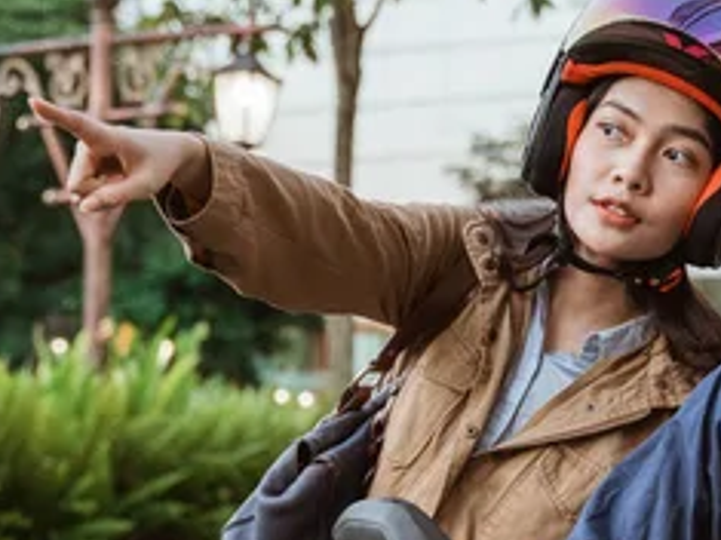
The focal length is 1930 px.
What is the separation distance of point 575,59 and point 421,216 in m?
0.39

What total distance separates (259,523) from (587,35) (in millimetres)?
905

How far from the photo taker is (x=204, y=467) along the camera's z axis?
9.05 m

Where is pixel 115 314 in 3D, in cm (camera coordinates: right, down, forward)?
(-437, 80, 3501)

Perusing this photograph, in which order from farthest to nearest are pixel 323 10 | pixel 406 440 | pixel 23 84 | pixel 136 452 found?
1. pixel 23 84
2. pixel 323 10
3. pixel 136 452
4. pixel 406 440

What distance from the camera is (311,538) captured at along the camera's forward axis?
301 cm

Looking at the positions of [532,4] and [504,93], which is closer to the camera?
[532,4]

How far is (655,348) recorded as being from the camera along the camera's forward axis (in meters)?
2.94

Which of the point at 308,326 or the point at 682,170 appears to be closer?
the point at 682,170

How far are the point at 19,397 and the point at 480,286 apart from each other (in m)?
5.82

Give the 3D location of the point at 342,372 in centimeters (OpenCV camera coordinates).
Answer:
(-10, 59, 1108)

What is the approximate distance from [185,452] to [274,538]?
615 centimetres

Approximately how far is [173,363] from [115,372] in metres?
1.18

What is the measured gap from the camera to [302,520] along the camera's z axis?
2.99 m

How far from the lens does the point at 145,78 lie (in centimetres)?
1309

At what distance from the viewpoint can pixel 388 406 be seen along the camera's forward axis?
312cm

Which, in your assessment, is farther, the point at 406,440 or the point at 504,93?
the point at 504,93

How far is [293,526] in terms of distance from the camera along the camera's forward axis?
2982 millimetres

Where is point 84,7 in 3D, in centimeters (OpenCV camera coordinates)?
(-520, -496, 3711)

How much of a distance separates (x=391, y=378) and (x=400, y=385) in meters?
0.05

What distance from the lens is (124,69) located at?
1362cm

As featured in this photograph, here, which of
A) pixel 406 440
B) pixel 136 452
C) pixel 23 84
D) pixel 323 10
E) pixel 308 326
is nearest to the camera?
pixel 406 440

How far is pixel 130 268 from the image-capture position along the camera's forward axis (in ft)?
116
